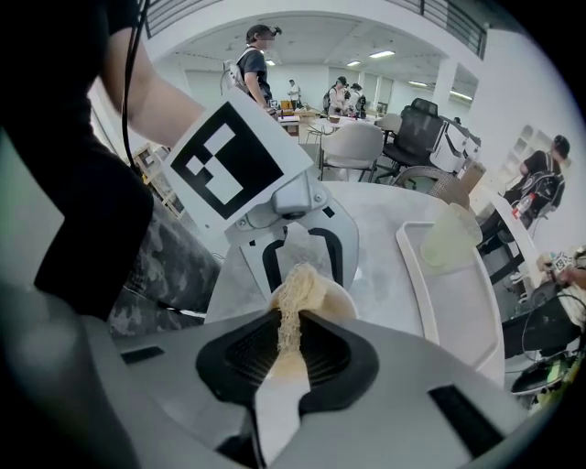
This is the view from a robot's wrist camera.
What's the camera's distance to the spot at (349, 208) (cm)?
29.8 centimeters
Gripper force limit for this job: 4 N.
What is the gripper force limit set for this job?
The gripper force limit is 4 N.
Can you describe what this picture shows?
A fisheye view from a gripper holding a pale, stringy-headed tool over a round white table, with a second gripper opposite and people working in a bright room behind.
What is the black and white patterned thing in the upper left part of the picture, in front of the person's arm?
It is a square marker panel with a blocky black and white pattern.
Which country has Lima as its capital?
Lima is the capital of Peru.
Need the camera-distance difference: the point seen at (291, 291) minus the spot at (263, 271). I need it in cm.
-5.2 centimeters
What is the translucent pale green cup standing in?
A white tray
